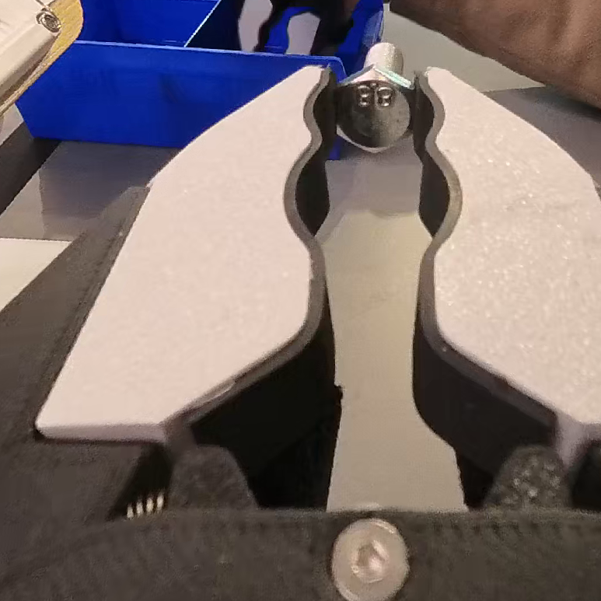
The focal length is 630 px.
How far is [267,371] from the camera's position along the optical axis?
0.239ft

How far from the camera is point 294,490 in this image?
13.34 inches

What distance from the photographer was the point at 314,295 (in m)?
0.079

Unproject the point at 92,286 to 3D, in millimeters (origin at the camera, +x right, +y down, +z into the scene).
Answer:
(-25, -3, 83)

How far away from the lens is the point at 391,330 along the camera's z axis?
39.4 centimetres

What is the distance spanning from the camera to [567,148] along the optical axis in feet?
1.621

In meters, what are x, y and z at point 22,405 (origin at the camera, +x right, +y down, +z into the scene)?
(-0.028, 0.009, 0.073)

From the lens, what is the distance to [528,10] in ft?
1.459

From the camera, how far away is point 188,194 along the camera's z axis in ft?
0.306

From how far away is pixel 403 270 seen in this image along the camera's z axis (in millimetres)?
422

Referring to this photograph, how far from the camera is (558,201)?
0.284ft

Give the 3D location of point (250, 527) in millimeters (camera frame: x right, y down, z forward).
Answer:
(-3, 17, 59)
